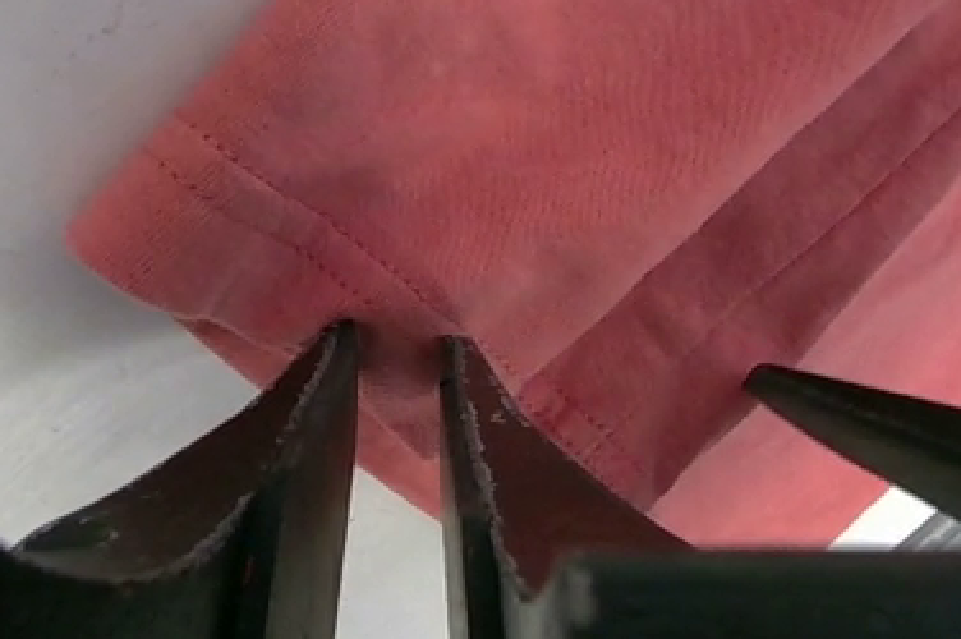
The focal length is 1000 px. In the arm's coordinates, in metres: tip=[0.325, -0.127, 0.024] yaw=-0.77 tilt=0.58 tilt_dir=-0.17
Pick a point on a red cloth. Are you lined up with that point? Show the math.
Red cloth: at (806, 24)
Where the gripper would land: (380, 335)
Gap right in the image ≈ 0.076 m
Gap up in the image ≈ 0.038 m
Image right, in the arm's axes = (cos(yaw), sin(yaw)) = (cos(-0.77), sin(-0.77)) = (0.718, -0.696)
Image up, in the arm's axes = (-sin(yaw), cos(yaw)) = (0.696, 0.718)
Move = gap right · image right + gap up · image up = 0.076 · (0.718, -0.696) + 0.038 · (0.696, 0.718) = (0.081, -0.026) m
Target = tip + move = (0.325, -0.127) + (0.081, -0.026) = (0.406, -0.153) m
Distance to move = √(0.081² + (-0.026)²) = 0.085 m
Lined up (within 0.02 m)? 0.085 ≥ 0.02, so no
